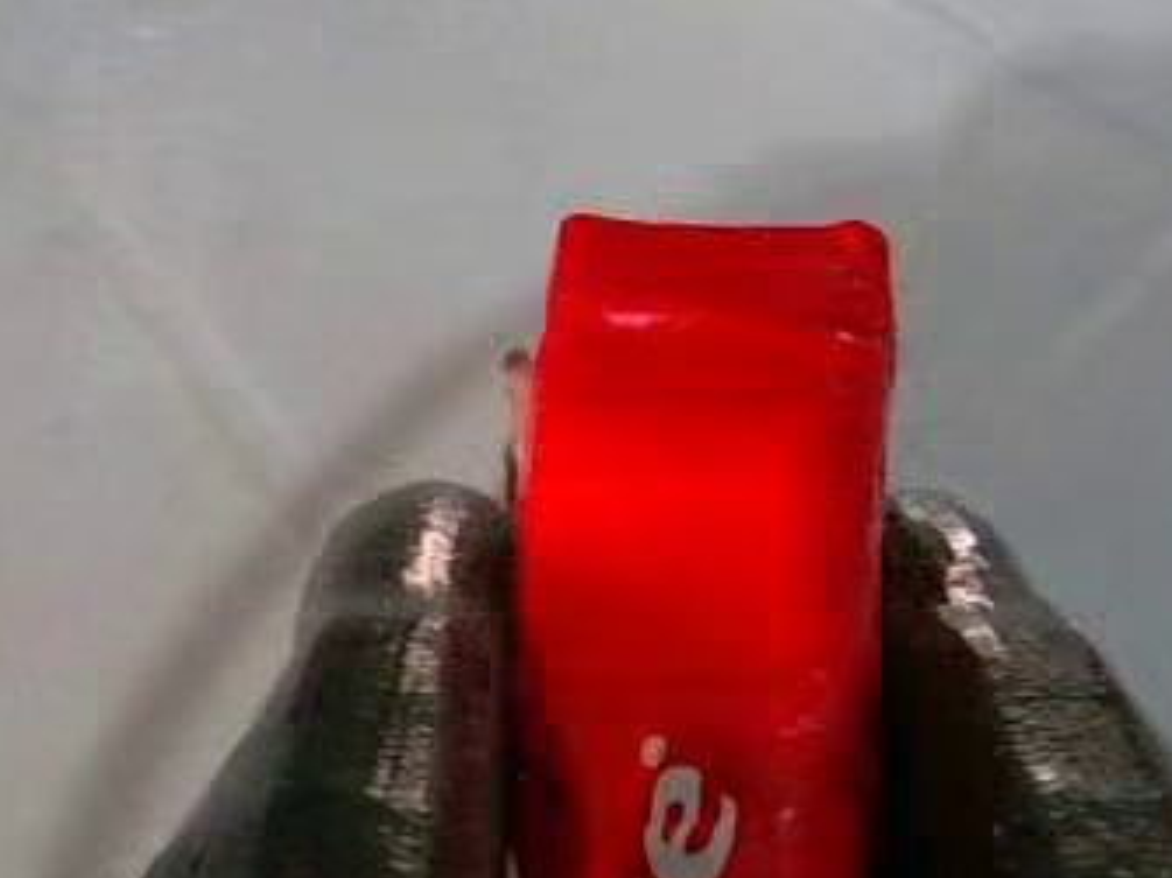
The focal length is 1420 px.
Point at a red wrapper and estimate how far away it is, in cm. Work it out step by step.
Position in the image: (697, 592)
Edge pixels: (526, 746), (872, 757)
Apparent span = sqrt((872 - 526)^2 + (757 - 746)^2) = 346 px
Real span: about 1.9 cm
Distance = focal length * real span / apparent span = 1420 * 1.9 / 346 = 7.8 cm
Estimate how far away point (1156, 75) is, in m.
0.180
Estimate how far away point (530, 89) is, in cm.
17.9
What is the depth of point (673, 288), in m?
0.089
